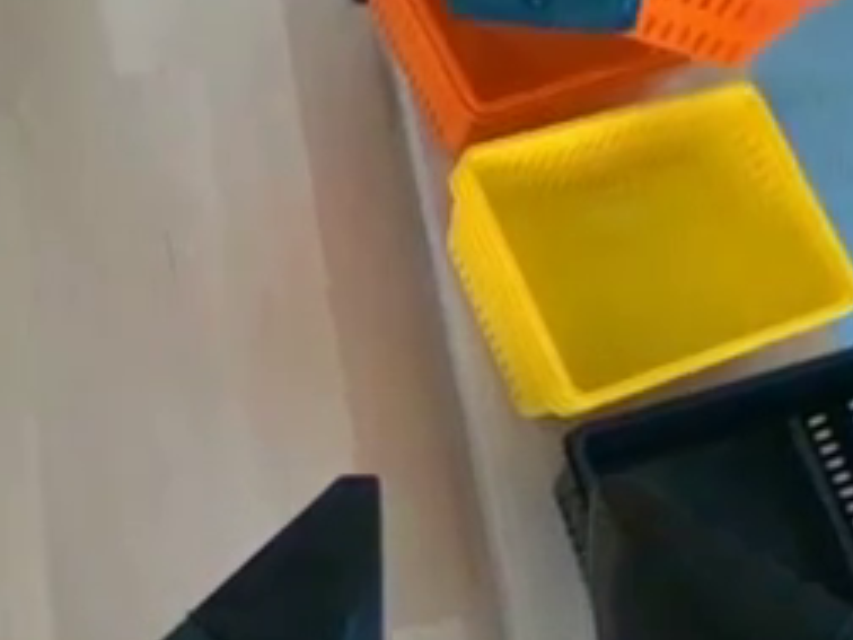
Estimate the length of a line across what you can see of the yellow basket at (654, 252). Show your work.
Physical span ≈ 16.0 cm
Edge pixels: (470, 304), (805, 175)
Span in the image = √((805 - 470)² + (304 - 175)²) = 359 px
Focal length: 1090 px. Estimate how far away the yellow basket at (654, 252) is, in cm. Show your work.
Distance = focal length × physical span / span in the image = 1090 × 16.0 / 359 = 48.6 cm
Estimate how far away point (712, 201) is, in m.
0.52
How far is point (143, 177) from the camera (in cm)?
53.5
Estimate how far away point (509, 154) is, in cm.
45.7
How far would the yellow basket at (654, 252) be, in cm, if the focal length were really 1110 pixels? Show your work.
Distance = focal length × physical span / span in the image = 1110 × 16.0 / 359 = 49.5 cm
